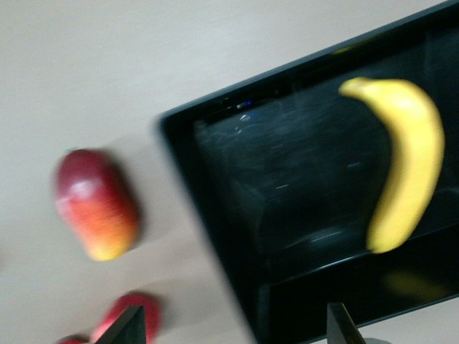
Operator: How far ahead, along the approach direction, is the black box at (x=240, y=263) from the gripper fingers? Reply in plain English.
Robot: Looks like 163 millimetres.
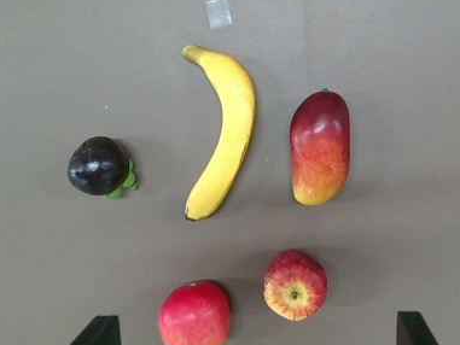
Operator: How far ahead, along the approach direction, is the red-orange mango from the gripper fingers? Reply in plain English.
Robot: Looks like 310 millimetres.
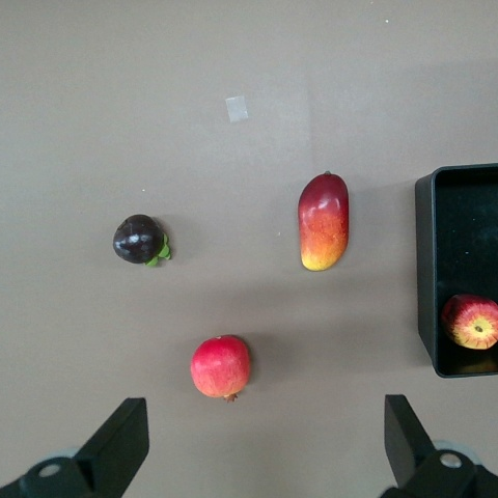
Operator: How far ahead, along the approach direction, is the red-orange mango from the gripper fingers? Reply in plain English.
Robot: Looks like 322 millimetres.
